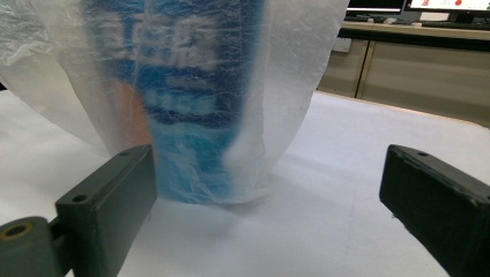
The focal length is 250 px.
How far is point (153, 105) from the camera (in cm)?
20.0
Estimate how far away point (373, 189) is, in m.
0.26
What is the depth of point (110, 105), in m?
0.22
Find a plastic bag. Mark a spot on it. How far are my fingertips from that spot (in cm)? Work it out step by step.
Where the fingertips would meet: pixel (264, 157), depth ≈ 11.2 cm
Plastic bag: pixel (194, 72), depth ≈ 18.0 cm
Ahead = object depth - fingertip depth = 18.0 - 11.2 = 6.8 cm
Right of the fingertips ≈ -4.4 cm
Down from the fingertips ≈ -5.6 cm
Total distance = √(ahead² + right² + down²) = √(6.8² + (-4.4)² + (-5.6)²) = 9.8 cm
